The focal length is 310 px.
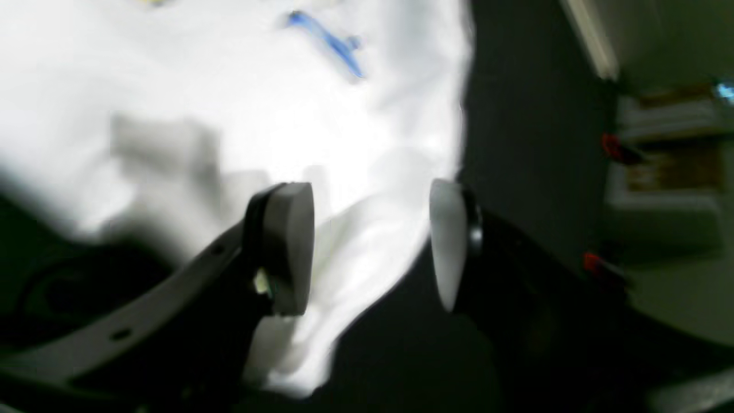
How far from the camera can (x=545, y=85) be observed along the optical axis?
477 millimetres

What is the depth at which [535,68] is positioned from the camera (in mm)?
458

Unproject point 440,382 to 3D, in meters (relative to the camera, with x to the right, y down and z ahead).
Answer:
(0.075, 0.177, 0.316)

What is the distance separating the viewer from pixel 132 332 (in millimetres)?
51

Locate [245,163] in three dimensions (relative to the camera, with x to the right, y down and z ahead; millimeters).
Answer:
(-71, -26, 184)

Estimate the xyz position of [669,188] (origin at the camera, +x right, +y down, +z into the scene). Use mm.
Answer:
(1365, -83, 1400)

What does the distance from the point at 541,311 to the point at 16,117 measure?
0.195m

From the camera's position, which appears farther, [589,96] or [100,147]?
[589,96]

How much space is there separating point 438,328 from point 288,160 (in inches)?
8.74

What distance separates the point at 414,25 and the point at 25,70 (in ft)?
0.758

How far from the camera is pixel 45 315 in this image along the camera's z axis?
13.2cm

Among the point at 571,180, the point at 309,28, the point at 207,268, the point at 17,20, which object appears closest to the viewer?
the point at 207,268

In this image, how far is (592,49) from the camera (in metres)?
0.613

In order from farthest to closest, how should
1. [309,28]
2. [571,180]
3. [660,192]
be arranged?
[660,192] → [571,180] → [309,28]

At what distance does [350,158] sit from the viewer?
0.760 ft

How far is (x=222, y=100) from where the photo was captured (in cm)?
17.6

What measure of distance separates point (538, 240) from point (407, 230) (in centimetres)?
27.6

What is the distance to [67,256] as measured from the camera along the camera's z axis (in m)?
0.136

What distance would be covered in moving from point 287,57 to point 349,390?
245mm

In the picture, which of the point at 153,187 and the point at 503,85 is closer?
the point at 153,187

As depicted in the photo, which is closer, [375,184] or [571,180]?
[375,184]

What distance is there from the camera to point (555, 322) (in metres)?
0.057

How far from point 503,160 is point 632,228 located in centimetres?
161.7
